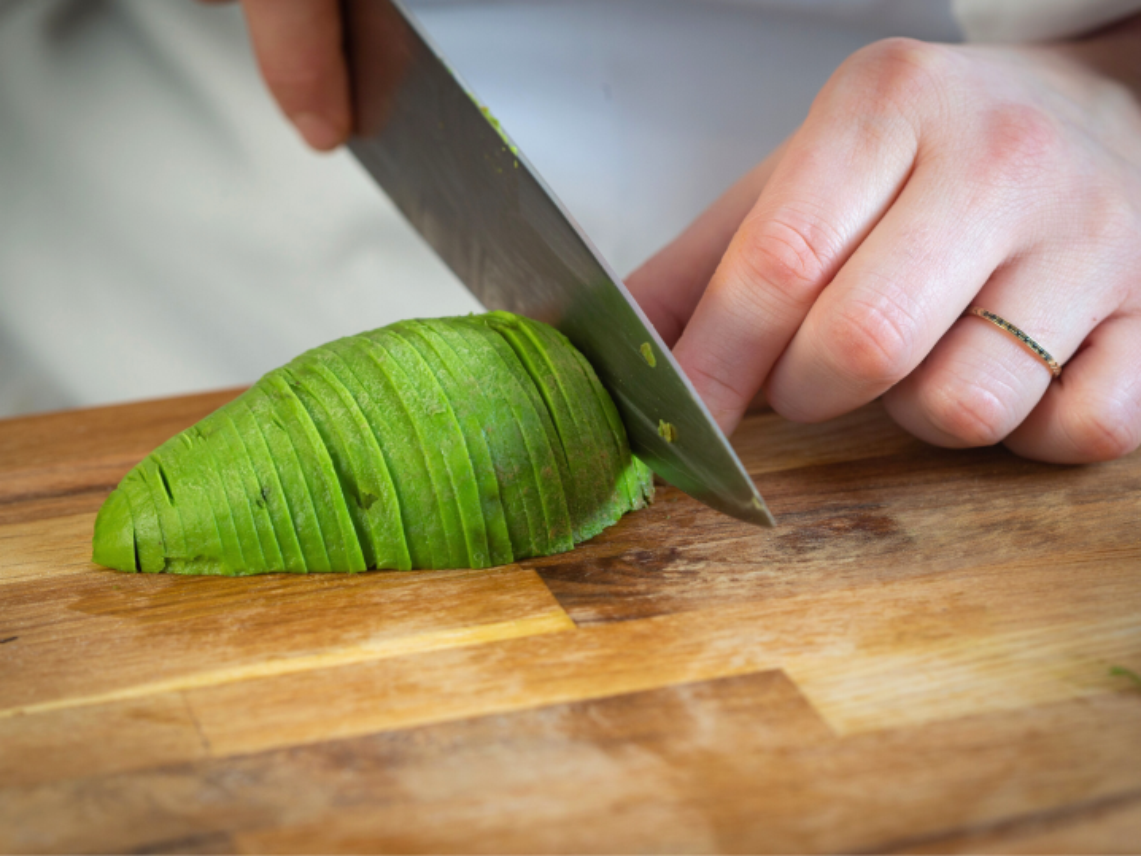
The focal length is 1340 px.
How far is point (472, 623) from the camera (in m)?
0.206
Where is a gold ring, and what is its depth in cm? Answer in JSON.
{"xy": [1019, 337], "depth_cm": 23.7}
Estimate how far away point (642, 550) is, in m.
0.227
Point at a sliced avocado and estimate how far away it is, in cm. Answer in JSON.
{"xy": [388, 461], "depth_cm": 22.0}
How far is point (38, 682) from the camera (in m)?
0.197
